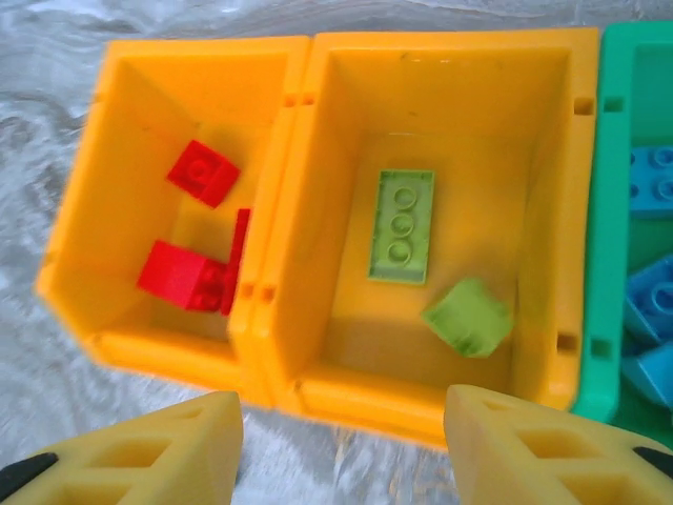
Checking: how far is the spot at pixel 364,323 from my camera right now?
[A] 0.961 m [B] 0.599 m [C] 0.232 m [D] 0.373 m

C

The spot at pixel 621,250 — depth?
[A] 0.087 m [B] 0.139 m

B

Could you estimate how far the spot at pixel 107,205 is from the camera?
[A] 0.226 m [B] 0.114 m [C] 0.447 m

A

Along the viewing direction, how far away is the spot at pixel 513,288?
[A] 0.216 m [B] 1.511 m [C] 0.413 m [D] 0.790 m

A

Find the distance between the spot at pixel 255,17 and the camera.
[A] 0.157 m [B] 0.042 m [C] 0.303 m [D] 0.081 m

C

What's the distance between the spot at pixel 85,76 and the spot at pixel 513,288?
[A] 0.365 m [B] 0.938 m [C] 0.585 m [D] 1.506 m

A

